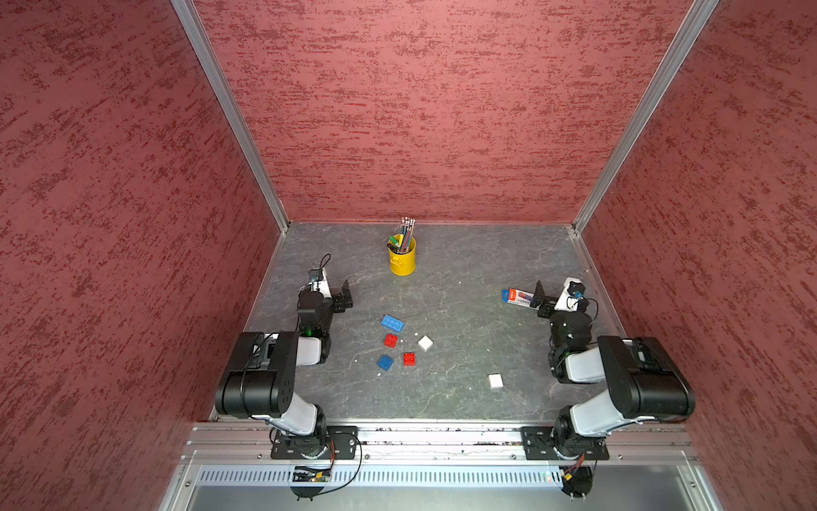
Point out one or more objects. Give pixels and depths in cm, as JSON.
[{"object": "pens bundle in cup", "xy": [400, 244], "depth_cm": 101.8}]
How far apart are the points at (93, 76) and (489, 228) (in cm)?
111.6
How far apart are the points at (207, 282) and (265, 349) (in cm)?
43.2
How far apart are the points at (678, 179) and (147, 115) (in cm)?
125.4
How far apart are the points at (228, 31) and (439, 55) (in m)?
0.530
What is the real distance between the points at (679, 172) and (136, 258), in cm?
126.9
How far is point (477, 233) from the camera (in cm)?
120.8
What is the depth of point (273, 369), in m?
0.470
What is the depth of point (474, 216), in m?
1.241
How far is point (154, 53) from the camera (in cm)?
65.5
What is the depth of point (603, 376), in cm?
57.3
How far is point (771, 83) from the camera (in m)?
0.593
